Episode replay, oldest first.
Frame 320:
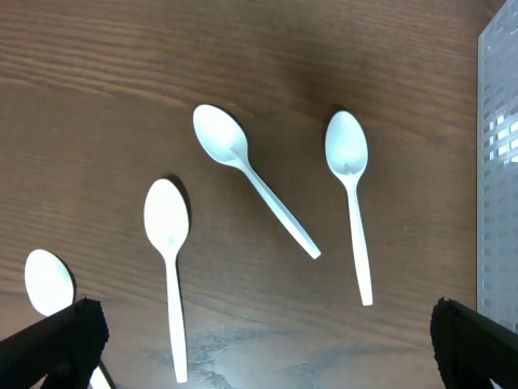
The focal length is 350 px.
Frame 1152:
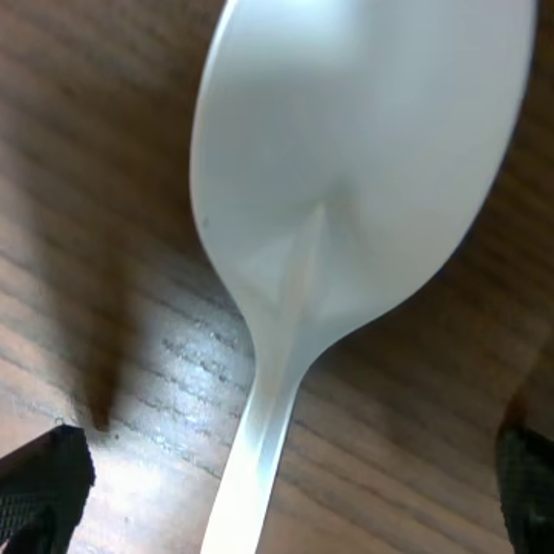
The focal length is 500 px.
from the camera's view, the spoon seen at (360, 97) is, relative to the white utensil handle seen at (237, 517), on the right.
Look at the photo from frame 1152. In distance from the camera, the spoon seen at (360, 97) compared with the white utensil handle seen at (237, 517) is closer.
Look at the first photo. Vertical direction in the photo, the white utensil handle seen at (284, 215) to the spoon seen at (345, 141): up.
